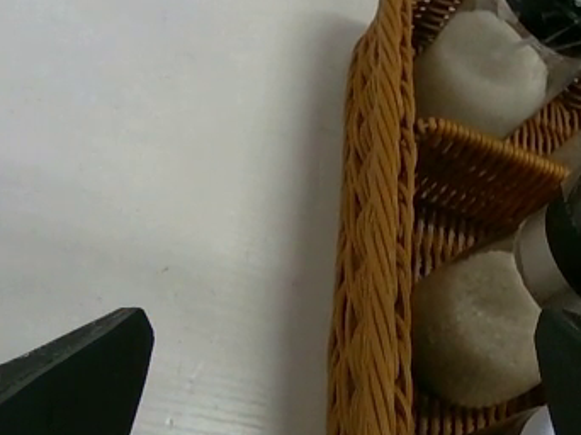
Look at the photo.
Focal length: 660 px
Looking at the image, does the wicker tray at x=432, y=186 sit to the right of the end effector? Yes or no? yes
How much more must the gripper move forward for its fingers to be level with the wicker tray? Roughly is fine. about 0.14 m
